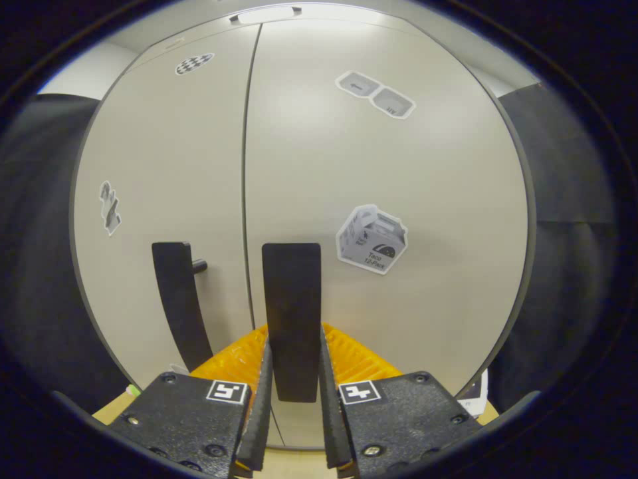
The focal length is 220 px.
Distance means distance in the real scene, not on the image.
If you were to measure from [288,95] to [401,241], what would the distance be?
0.152m

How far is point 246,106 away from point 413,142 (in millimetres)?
133

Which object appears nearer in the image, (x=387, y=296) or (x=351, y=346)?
(x=351, y=346)

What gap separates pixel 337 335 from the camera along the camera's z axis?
4.82 inches

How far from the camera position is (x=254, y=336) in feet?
0.397

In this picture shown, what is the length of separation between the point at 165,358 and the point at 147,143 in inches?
9.91

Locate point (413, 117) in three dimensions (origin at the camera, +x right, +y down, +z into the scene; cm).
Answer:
(7.8, -10.9, 13.1)

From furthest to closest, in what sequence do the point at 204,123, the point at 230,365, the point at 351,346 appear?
the point at 204,123 > the point at 351,346 > the point at 230,365

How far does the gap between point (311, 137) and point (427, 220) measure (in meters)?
0.105

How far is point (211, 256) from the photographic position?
14.0 cm

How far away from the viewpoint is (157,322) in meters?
0.144

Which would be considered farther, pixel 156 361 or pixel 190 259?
pixel 156 361

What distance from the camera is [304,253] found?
113 millimetres

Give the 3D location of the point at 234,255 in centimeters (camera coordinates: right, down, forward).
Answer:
(-5.9, 1.3, 14.1)

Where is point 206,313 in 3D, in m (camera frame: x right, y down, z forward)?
(-0.089, 0.068, 0.144)

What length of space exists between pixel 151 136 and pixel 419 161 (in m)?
0.229

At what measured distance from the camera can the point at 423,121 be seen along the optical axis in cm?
13.1

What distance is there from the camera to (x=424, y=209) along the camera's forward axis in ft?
0.451

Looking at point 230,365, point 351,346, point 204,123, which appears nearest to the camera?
point 230,365

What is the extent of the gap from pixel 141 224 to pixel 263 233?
11.3 cm

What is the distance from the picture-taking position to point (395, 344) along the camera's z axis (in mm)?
148

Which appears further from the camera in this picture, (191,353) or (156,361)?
(156,361)

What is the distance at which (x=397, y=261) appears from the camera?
5.55 inches
